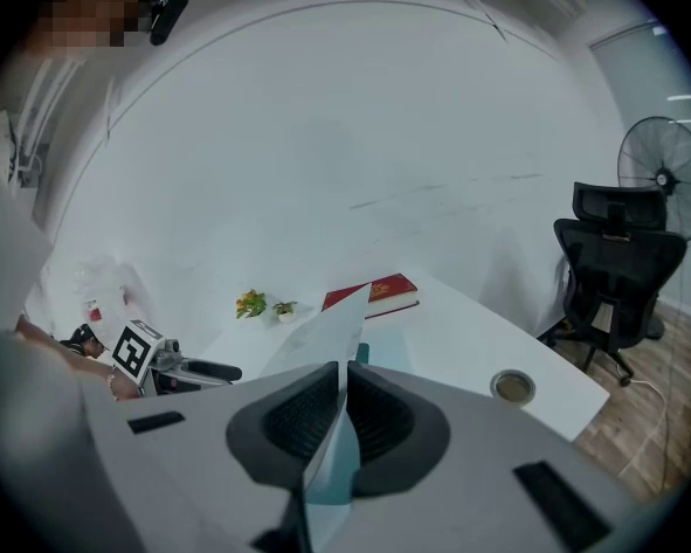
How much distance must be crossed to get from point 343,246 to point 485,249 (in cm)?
59.1

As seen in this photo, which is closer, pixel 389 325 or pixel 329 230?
pixel 389 325

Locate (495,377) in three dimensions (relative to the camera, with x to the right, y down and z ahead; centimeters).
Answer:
(22.7, 15.3, 19.8)

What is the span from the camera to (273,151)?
1.643 feet

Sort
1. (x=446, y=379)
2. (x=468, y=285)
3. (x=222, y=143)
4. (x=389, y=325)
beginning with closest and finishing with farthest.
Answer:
(x=446, y=379)
(x=389, y=325)
(x=222, y=143)
(x=468, y=285)

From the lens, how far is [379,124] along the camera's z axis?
0.488 meters

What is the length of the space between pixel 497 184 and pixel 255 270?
1.028 metres

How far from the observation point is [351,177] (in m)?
0.537

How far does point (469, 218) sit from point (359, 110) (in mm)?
565

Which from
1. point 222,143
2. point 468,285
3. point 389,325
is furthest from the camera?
point 468,285

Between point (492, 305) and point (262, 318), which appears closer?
point (262, 318)

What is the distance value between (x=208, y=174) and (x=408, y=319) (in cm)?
83.0

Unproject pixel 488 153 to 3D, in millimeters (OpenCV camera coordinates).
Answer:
(581, -499, 510)

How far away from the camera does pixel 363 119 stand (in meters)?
0.482

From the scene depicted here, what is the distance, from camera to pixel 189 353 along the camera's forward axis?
698 mm

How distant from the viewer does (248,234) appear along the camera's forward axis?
1.874 ft

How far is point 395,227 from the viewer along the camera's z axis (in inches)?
23.04

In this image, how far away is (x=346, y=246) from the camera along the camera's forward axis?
59.8 cm

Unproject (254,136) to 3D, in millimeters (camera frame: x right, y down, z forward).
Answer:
(-322, -494, 480)

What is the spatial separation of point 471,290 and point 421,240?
331mm

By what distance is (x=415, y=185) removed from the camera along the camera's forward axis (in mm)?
548

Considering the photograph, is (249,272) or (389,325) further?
(249,272)

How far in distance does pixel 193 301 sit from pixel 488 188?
132.3 cm
